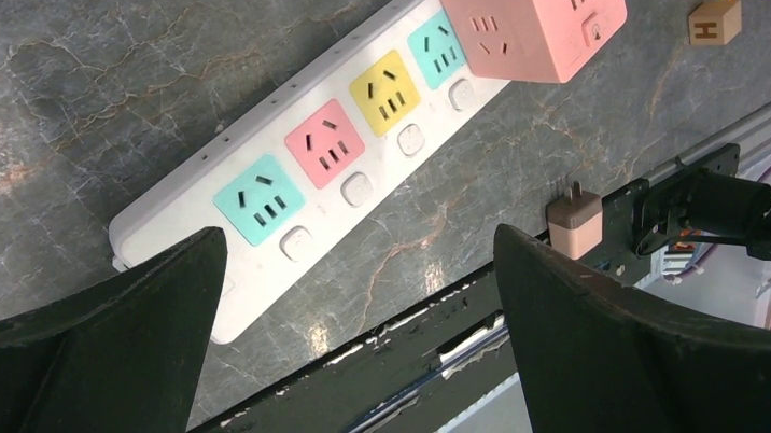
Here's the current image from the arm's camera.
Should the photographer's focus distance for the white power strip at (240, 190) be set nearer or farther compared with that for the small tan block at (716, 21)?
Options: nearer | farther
nearer
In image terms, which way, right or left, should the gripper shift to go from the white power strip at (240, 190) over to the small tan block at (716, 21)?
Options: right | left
right
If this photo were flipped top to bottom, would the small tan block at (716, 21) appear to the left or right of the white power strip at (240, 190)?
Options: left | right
right
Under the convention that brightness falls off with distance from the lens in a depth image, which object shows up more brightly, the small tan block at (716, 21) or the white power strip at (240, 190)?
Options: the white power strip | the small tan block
the white power strip
